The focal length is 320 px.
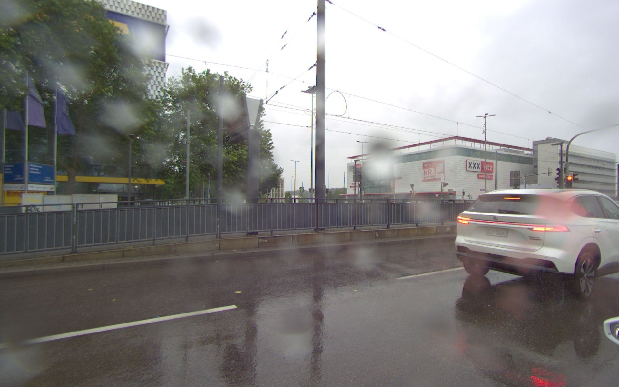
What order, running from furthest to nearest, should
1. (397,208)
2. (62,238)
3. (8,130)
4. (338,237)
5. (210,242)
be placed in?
(8,130)
(397,208)
(338,237)
(210,242)
(62,238)

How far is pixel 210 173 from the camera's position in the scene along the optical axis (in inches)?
1562

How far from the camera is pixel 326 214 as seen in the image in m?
9.39

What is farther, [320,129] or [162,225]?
[320,129]

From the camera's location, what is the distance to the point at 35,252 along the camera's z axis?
612 centimetres

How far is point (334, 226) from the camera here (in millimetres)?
9907

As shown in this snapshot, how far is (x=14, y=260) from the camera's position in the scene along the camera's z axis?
18.7ft

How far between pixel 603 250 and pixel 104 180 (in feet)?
187

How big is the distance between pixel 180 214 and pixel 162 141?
29392 millimetres

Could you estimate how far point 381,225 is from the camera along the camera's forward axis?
10598 millimetres

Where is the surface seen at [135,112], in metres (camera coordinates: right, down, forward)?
(-16.09, -7.27, 28.93)

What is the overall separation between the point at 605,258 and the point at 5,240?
10463mm

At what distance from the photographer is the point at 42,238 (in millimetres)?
6051

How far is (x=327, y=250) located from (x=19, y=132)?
33744 millimetres

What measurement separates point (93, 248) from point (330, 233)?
5772mm

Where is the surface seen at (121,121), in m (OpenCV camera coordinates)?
(-19.58, -7.31, 32.66)

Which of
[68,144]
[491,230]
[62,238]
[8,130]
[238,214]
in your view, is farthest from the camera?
[68,144]

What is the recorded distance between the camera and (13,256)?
579 centimetres

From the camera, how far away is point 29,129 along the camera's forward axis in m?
29.0

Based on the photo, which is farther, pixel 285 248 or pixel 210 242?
pixel 285 248

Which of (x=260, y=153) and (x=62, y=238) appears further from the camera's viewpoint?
(x=260, y=153)

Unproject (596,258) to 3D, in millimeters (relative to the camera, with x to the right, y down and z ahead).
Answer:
(4478, 949, 4991)

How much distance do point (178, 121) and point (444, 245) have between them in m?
37.3
